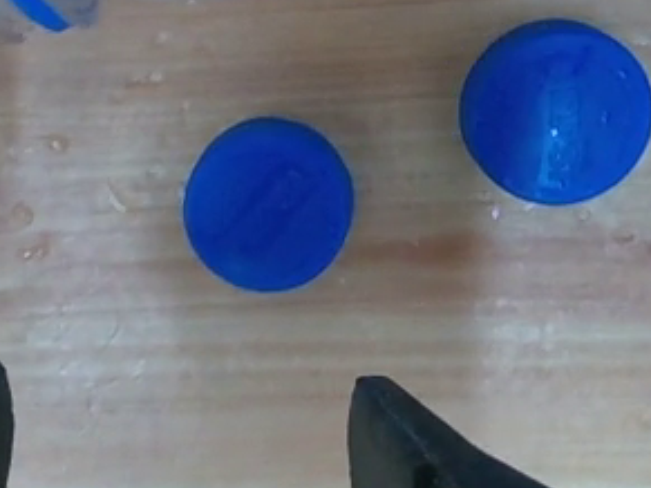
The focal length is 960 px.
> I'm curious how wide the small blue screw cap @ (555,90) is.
It's about 29 mm across.
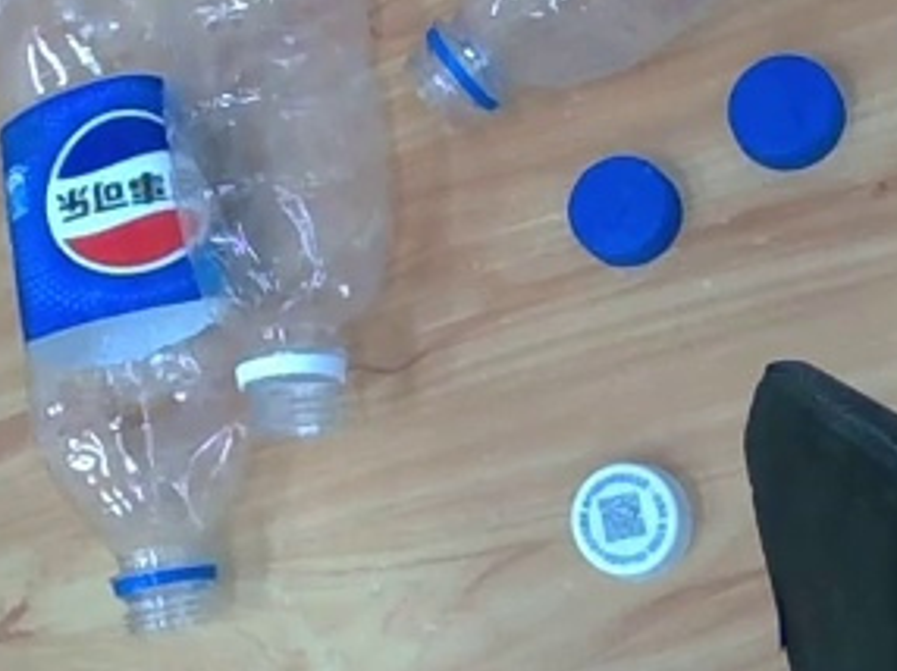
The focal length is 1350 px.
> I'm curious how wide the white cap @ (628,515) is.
It's about 31 mm across.
